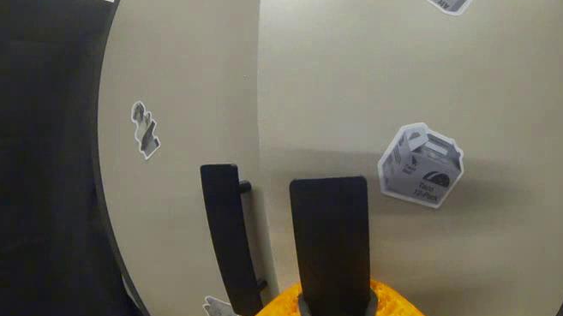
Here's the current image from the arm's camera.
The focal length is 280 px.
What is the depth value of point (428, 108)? Looks like 0.127 metres.
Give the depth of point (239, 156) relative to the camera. The depth is 0.214 metres.
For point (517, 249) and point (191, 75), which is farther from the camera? Point (191, 75), I'd say.
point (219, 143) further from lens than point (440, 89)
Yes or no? yes
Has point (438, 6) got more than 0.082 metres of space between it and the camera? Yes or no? yes
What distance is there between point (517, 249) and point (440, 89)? 0.124 metres or so.
